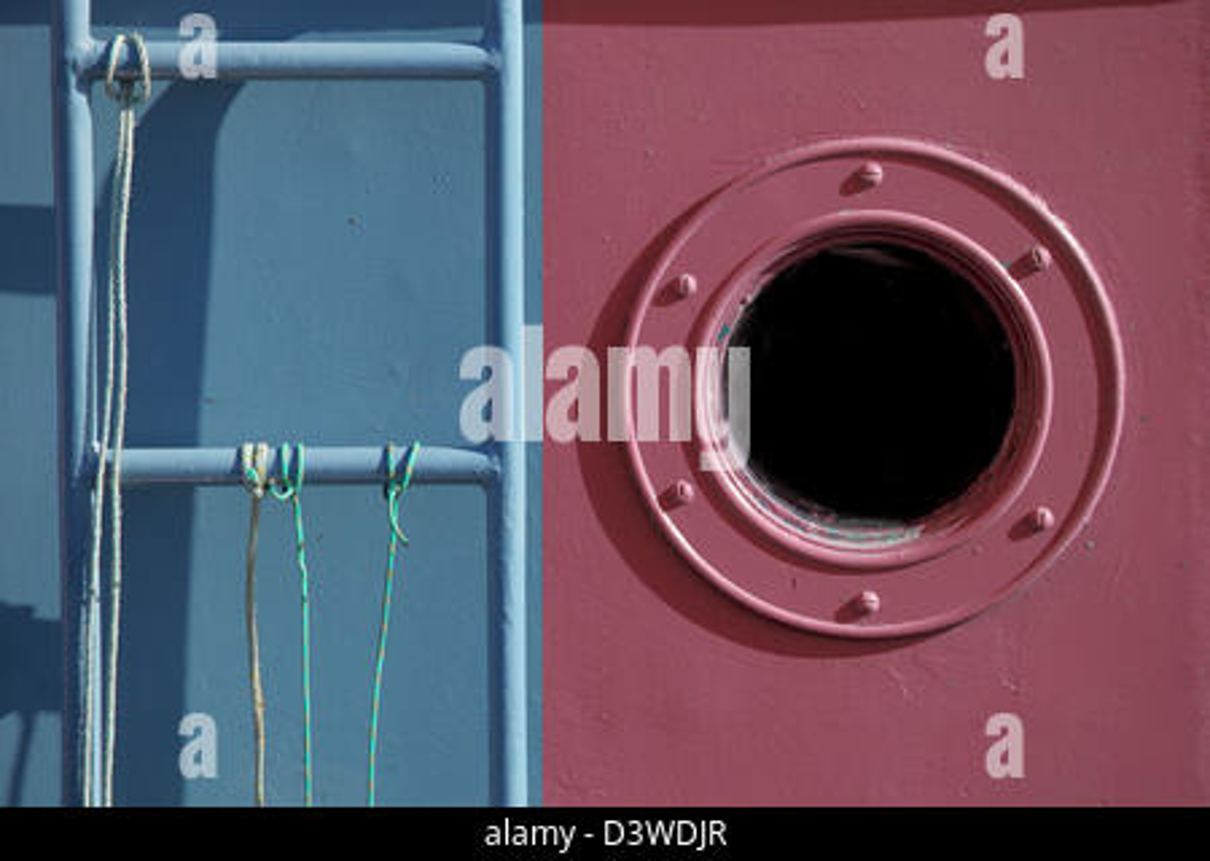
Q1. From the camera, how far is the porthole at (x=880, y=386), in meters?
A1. 1.561 meters

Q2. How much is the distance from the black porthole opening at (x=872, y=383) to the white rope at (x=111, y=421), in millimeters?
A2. 602 millimeters

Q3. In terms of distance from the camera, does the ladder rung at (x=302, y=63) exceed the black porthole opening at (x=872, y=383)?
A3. No

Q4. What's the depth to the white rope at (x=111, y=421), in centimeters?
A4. 144.3 centimeters

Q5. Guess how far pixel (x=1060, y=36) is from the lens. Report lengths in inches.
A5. 57.2 inches

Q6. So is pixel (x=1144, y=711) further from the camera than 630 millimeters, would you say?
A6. Yes

